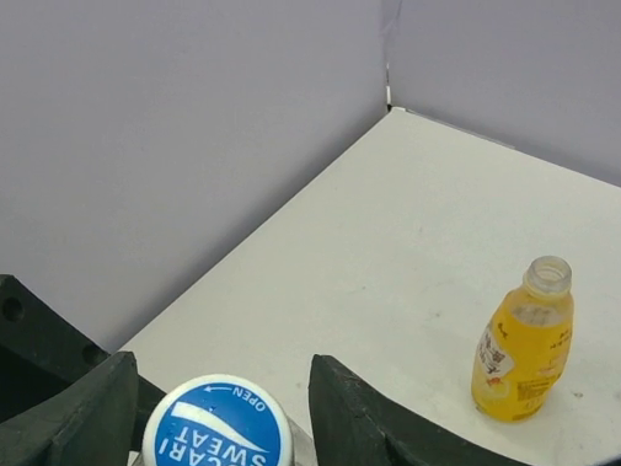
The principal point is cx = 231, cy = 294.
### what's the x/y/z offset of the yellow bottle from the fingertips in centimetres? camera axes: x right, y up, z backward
[23.5, -1.4, -26.7]

